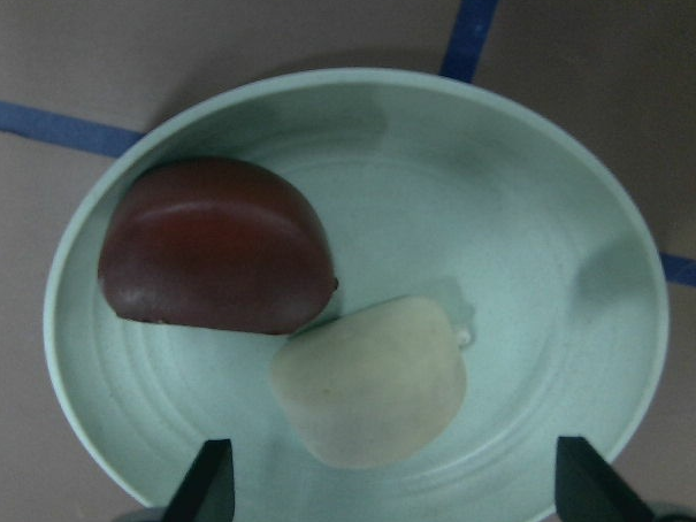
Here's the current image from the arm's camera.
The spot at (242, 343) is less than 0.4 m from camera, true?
yes
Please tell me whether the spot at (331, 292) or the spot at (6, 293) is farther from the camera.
the spot at (6, 293)
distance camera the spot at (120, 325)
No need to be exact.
~0.18 m
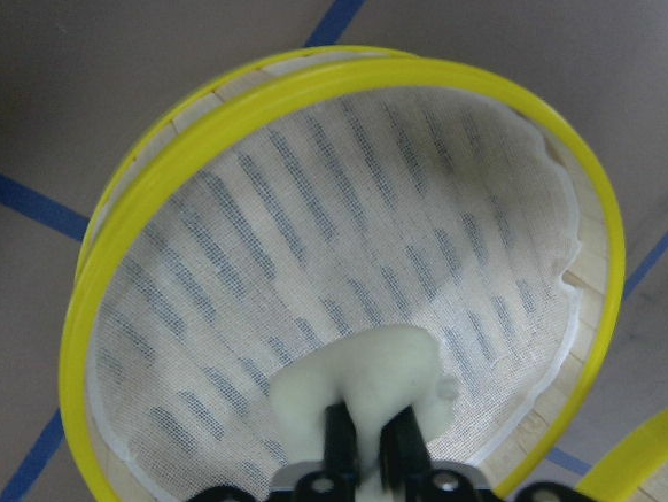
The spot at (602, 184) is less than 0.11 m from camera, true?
no
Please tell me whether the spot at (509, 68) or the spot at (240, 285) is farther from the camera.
the spot at (509, 68)
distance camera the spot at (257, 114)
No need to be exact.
~0.14 m
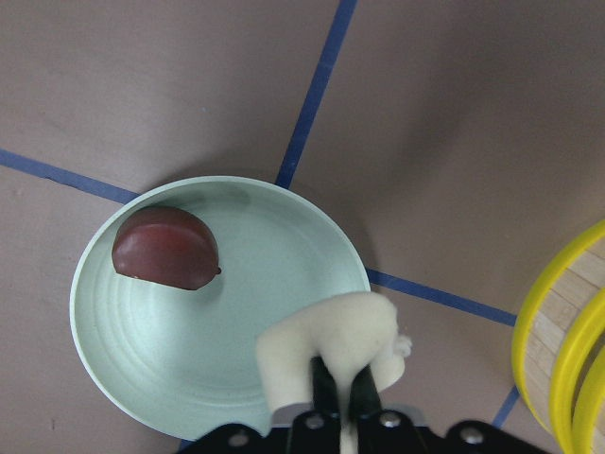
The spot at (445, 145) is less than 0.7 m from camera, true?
yes
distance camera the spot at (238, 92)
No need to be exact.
~0.27 m
